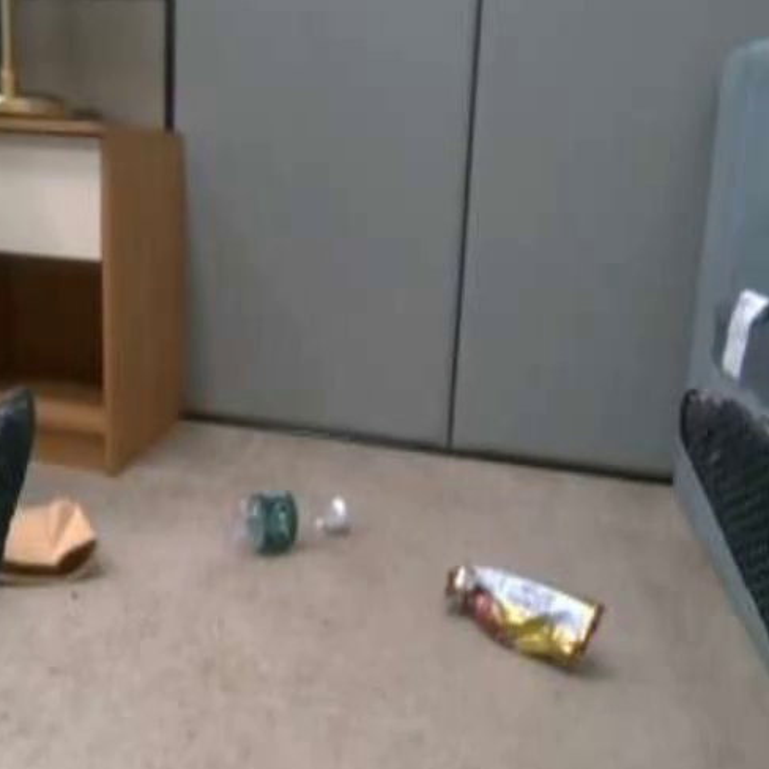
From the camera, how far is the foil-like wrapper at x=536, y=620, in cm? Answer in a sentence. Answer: The camera is separated from the foil-like wrapper at x=536, y=620 by 87.1 cm.
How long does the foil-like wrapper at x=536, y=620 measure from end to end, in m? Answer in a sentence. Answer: Measured end to end, the foil-like wrapper at x=536, y=620 is approximately 0.185 m.
